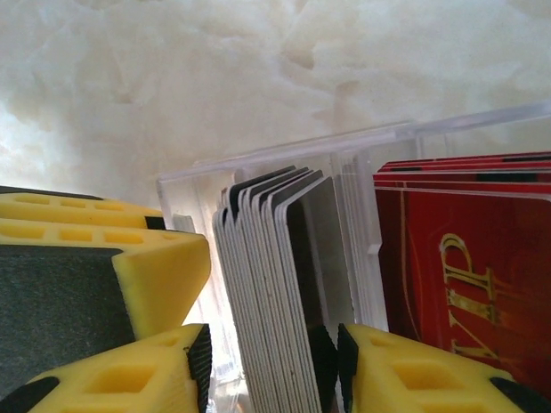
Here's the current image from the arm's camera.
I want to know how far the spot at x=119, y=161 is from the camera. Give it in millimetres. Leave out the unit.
172
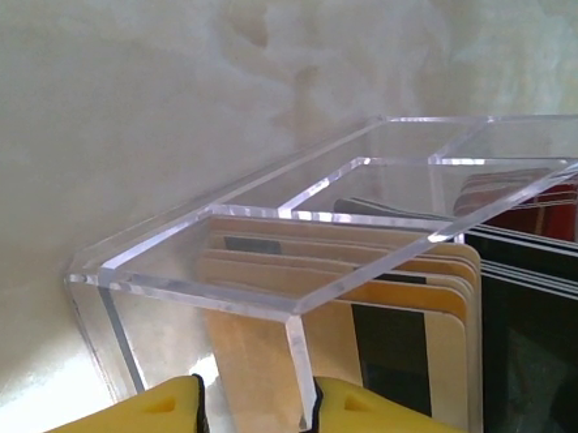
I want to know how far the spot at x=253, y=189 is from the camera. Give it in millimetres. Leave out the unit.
120
